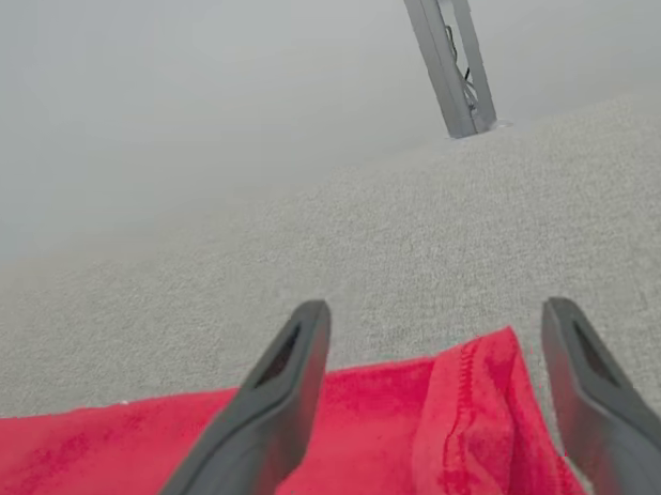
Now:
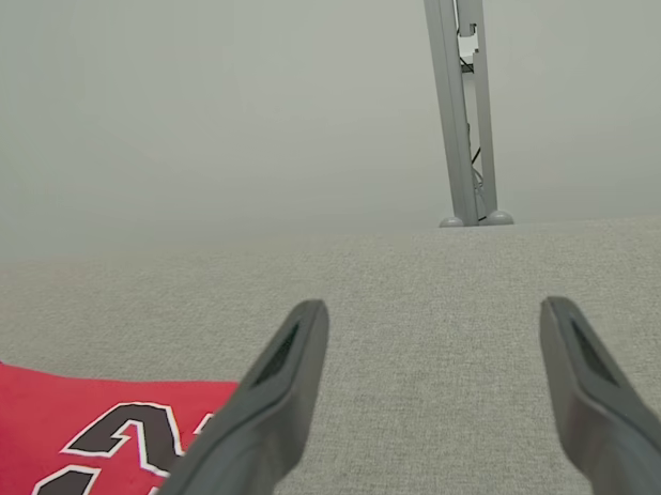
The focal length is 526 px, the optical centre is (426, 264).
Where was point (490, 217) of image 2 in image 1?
[489, 128]
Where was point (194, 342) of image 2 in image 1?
[137, 334]
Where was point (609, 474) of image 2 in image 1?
on the gripper
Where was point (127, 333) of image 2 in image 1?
[69, 334]
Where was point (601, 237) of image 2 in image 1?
[618, 118]
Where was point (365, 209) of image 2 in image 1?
[350, 147]
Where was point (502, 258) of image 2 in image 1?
[496, 166]
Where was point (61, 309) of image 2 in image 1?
[9, 318]
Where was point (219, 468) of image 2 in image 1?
on the gripper
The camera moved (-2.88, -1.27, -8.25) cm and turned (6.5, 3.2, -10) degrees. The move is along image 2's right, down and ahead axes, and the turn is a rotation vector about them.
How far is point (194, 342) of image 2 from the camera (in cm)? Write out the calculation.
Match in image 1: (137, 334)
Lens distortion: small
With the camera's turn undone = (137, 334) rotated by (-6.5, -3.2, 10) degrees = (79, 342)
Parallax in x = 79 - 194 = -115 px
Pixels from centre = 79 - 426 = -347 px
Depth = (focal length * move right - pixels from centre * move ahead) / parallax = (526 * (-2.88) - (-347) * (-8.25)) / (-115) = (-1514.88 - 2862.75) / (-115) = -4377.63 / (-115) = 38.1 cm
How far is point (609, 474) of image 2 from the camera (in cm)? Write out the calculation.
Match in image 1: it moves with the camera, so can't triangulate
Depth by eye ≈ 7.4 cm
